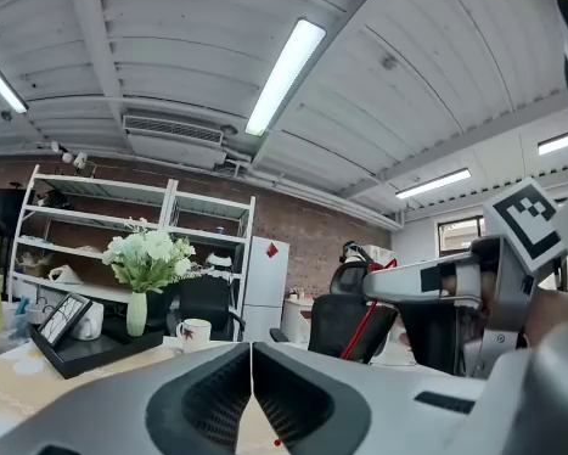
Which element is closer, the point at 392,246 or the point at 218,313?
the point at 218,313

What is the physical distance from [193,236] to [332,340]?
1.80 m

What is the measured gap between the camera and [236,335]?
5.946 ft

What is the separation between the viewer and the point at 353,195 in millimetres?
3400

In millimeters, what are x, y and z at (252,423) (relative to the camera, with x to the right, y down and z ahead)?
(-35, 309, 190)

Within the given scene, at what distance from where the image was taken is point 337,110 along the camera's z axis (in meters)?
1.93

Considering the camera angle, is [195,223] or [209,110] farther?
[195,223]

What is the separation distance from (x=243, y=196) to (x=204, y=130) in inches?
45.83

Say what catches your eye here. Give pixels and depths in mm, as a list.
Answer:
- cup (191, 332): 368 mm

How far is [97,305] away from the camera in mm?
292

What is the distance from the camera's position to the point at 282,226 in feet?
10.19

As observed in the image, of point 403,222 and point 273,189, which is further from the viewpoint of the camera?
point 403,222

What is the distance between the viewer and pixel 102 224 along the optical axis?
166.8 centimetres

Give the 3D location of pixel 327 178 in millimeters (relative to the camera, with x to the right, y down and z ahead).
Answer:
(787, -883, 3319)

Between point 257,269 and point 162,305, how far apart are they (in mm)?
1151

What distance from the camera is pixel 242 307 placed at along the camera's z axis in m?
1.92

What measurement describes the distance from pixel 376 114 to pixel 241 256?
2.27 m

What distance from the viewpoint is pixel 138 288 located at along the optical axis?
1.209 ft
